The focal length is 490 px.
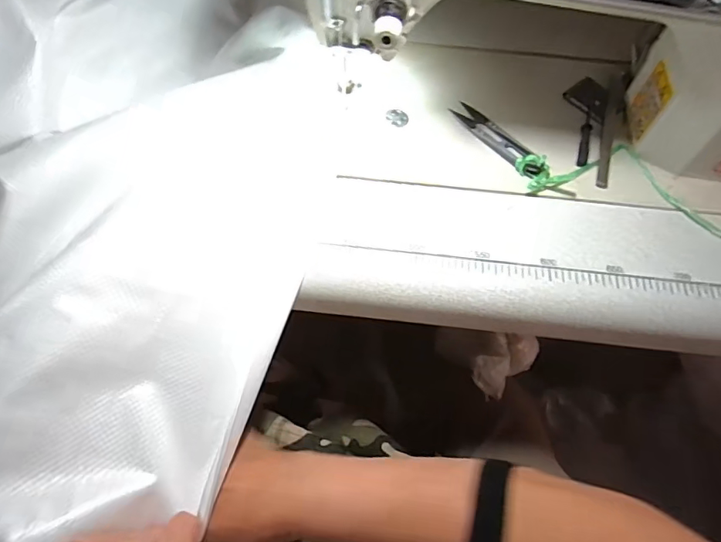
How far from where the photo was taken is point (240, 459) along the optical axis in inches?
13.46

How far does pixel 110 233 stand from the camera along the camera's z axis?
320 mm

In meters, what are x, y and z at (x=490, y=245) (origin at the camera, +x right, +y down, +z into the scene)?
(0.100, -0.020, 0.377)

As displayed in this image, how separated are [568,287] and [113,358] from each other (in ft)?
1.021

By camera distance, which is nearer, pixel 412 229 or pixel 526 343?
pixel 412 229

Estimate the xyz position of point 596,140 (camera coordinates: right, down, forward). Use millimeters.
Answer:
(203, -112, 424)

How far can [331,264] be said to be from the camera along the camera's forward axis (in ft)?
1.214

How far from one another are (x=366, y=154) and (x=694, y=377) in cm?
59.1

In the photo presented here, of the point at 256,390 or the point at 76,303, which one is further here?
the point at 256,390

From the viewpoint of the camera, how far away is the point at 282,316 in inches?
13.67

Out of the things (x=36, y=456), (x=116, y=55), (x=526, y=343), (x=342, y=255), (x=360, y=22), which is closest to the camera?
(x=36, y=456)

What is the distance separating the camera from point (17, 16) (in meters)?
0.347

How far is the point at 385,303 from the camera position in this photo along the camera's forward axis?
14.42 inches

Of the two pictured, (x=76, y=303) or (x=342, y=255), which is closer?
(x=76, y=303)

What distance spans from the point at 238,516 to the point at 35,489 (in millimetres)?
115

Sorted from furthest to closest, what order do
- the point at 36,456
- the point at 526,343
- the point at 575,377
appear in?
1. the point at 575,377
2. the point at 526,343
3. the point at 36,456

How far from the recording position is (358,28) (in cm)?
33.2

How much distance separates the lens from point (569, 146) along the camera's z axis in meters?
0.421

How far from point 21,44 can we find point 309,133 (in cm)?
21.3

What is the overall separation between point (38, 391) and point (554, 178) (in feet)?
1.288

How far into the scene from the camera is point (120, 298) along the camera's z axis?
0.300 meters

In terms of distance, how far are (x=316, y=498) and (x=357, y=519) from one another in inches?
1.10

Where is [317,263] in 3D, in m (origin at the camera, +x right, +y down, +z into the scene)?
(-0.032, -0.006, 0.370)
